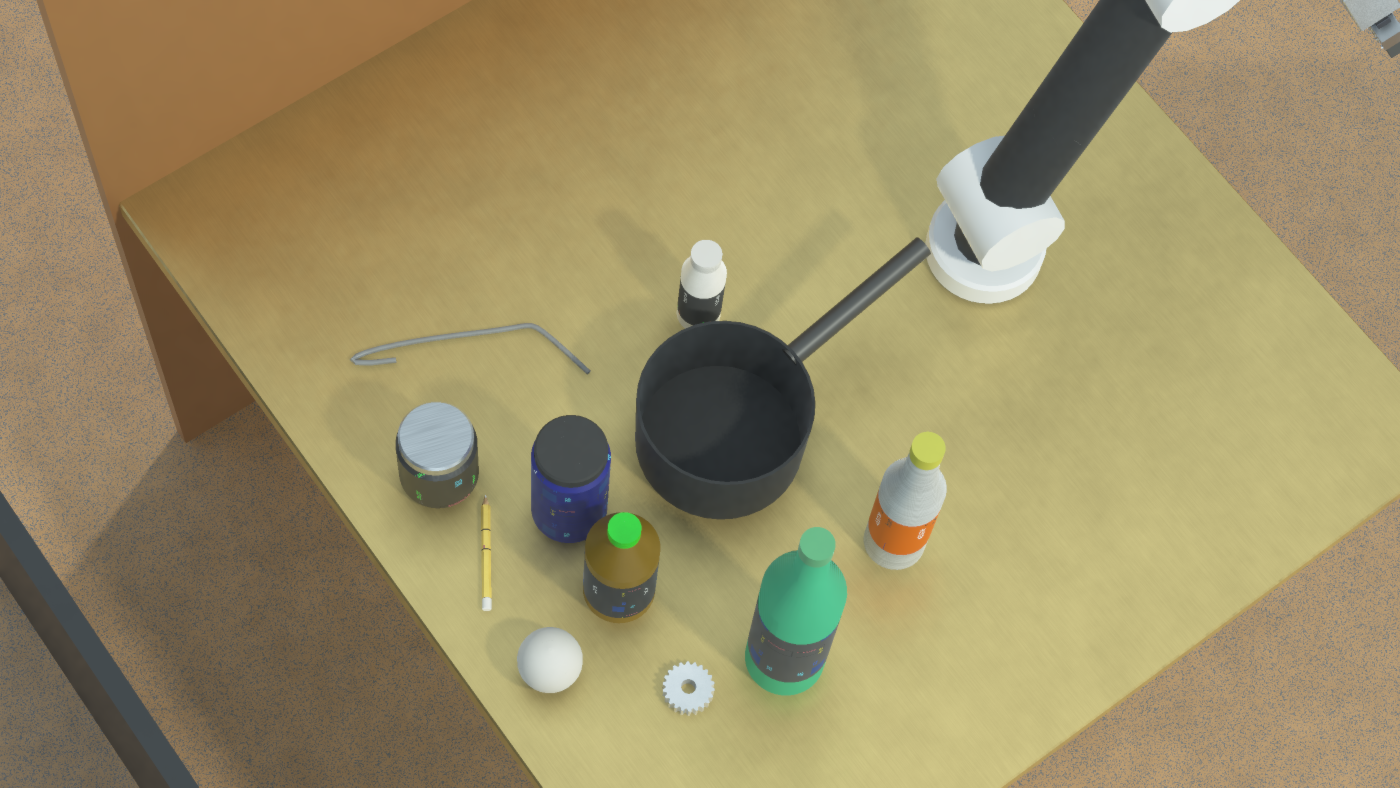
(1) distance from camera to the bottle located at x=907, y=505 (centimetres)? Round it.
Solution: 227
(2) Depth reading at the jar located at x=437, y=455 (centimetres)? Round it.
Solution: 232
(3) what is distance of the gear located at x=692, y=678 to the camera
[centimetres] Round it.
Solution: 234
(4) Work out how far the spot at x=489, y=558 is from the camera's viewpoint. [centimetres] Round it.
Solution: 238
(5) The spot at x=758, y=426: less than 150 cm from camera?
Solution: No.
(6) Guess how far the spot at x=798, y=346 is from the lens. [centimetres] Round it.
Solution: 239
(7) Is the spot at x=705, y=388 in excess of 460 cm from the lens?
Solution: No.
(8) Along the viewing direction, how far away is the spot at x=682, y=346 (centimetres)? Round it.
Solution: 242
